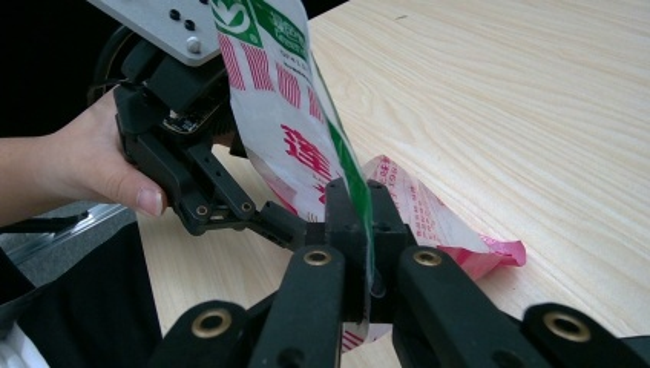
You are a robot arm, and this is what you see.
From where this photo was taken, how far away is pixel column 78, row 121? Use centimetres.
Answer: I'd say 20.3 cm.
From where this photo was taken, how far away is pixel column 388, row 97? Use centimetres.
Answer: I'd say 33.1 cm.
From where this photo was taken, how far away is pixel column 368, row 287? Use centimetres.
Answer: I'd say 7.9 cm.
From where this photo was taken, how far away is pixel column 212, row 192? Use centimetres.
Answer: I'd say 18.1 cm.
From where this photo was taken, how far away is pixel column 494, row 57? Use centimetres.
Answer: I'd say 33.5 cm.
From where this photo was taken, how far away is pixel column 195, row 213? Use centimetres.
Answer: I'd say 16.9 cm.
